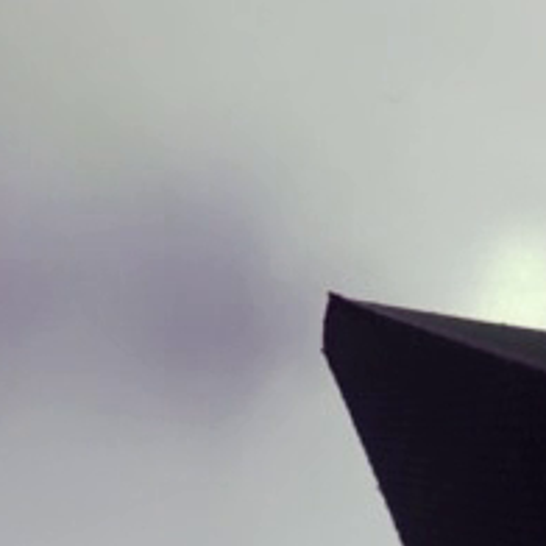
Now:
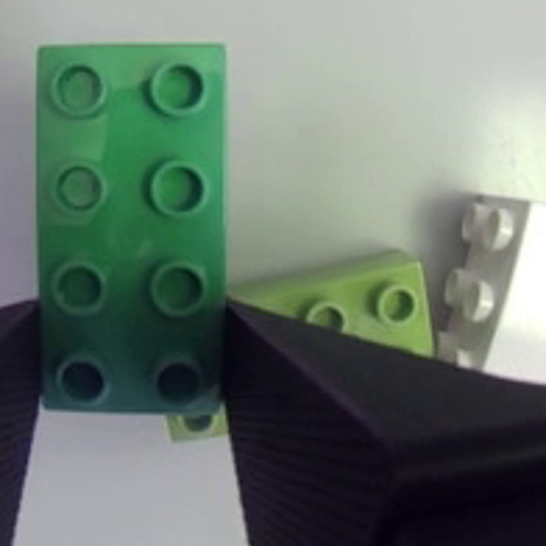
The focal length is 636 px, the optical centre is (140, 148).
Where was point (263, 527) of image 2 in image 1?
on the gripper
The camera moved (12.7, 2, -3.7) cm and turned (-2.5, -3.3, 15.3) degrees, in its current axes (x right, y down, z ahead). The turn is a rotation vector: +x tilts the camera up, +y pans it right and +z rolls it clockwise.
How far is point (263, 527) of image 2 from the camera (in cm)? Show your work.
Same point in image 1: it moves with the camera, so can't triangulate
Depth ≈ 8.3 cm
